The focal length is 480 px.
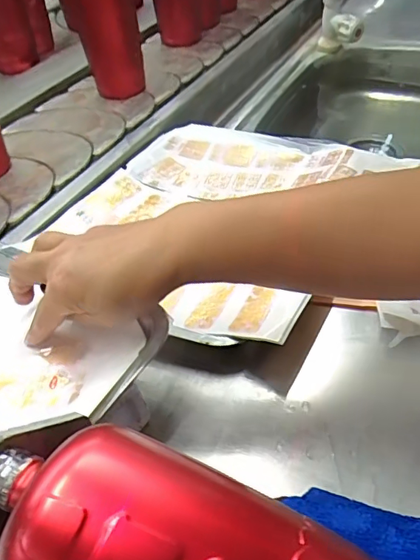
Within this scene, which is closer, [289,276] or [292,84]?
[289,276]

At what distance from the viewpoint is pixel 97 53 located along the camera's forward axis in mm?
767

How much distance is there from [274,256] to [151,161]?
386 mm

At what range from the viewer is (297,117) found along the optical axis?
0.928 m

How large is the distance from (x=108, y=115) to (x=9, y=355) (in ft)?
1.572

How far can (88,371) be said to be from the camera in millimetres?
348

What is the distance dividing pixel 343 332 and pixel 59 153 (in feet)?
1.522

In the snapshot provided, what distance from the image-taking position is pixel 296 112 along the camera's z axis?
0.916 meters

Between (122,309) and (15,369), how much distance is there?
0.110 metres

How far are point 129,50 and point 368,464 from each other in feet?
2.208

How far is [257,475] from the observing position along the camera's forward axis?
1.083 feet

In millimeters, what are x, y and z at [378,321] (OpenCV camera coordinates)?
(142, 35, 399)

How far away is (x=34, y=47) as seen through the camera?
0.930 meters

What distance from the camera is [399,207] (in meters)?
0.283

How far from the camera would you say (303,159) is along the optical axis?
2.022 ft

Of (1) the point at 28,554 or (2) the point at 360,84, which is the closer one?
(1) the point at 28,554

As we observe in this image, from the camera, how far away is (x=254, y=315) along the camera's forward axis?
40.4 cm

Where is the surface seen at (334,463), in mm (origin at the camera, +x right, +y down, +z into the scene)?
(86, 127, 325)

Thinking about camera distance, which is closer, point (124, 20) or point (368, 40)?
point (124, 20)

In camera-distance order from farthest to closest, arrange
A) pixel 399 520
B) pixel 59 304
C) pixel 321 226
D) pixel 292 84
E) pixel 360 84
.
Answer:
pixel 360 84 > pixel 292 84 > pixel 59 304 > pixel 321 226 > pixel 399 520

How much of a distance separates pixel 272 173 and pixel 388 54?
51.2 cm

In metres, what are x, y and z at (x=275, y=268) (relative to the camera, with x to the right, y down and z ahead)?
(0.042, -0.007, 0.311)

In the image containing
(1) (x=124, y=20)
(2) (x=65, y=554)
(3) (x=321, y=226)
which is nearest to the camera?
(2) (x=65, y=554)
